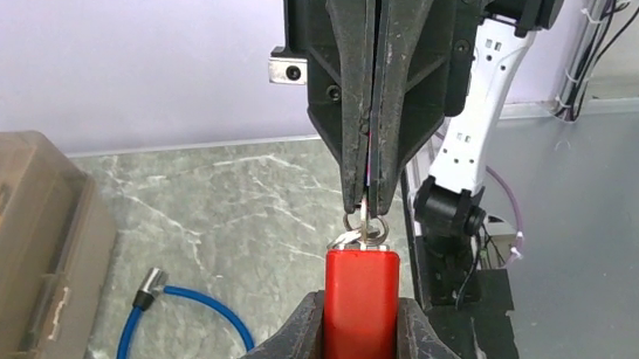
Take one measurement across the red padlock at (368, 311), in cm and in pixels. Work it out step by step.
True size ≈ 1.7 cm
Edge pixels: (324, 310), (395, 313)
Apparent size = √((395 - 324)² + (313 - 310)²) = 71 px
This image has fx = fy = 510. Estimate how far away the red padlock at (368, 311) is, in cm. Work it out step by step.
Depth = focal length · true size / apparent size = 510 · 1.7 / 71 = 12.2 cm
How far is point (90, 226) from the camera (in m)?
0.687
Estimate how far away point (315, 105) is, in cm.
19.0
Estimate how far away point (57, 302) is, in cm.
59.9
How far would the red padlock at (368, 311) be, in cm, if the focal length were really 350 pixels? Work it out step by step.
Depth = focal length · true size / apparent size = 350 · 1.7 / 71 = 8.4 cm
